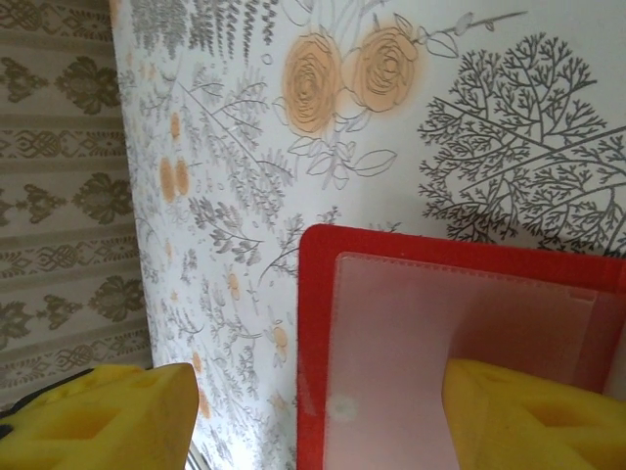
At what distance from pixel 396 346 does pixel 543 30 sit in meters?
0.083

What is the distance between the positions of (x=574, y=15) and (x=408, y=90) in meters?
0.046

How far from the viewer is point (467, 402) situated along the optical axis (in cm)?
8.0

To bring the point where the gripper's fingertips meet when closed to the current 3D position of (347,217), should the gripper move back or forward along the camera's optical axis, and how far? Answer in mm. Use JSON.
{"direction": "forward", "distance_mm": 58}

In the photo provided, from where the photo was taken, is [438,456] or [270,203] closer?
[438,456]

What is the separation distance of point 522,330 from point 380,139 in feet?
0.246

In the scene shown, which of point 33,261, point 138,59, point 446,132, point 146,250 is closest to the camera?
point 446,132

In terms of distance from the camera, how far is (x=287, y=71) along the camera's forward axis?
0.553ft

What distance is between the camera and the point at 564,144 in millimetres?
87

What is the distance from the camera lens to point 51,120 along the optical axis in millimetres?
457

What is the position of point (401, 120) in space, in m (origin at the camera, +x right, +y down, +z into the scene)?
(0.028, -0.037, 0.123)

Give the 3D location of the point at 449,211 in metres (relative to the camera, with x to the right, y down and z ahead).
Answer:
(0.040, -0.007, 0.114)

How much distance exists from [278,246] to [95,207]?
410mm

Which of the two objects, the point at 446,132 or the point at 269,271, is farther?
the point at 269,271

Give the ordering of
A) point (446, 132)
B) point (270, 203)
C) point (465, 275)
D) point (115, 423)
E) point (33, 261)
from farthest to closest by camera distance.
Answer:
point (33, 261) → point (270, 203) → point (446, 132) → point (465, 275) → point (115, 423)

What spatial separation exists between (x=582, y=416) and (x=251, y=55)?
0.191m

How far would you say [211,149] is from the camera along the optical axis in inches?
9.70

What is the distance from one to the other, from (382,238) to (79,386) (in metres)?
0.174

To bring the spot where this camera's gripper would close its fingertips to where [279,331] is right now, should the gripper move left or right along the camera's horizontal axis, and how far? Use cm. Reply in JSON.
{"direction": "left", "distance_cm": 2.1}

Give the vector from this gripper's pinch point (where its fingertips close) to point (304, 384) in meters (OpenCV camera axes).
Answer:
(-0.004, 0.008, 0.018)

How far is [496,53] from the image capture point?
9.6 cm

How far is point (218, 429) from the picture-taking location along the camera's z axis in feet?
1.056

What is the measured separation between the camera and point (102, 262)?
0.516 meters

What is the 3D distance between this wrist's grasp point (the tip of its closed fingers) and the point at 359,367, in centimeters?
1.5

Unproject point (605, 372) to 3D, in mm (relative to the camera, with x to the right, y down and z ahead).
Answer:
(62, 29, 81)

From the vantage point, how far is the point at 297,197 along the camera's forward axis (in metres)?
0.176

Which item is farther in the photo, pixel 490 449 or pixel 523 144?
pixel 523 144
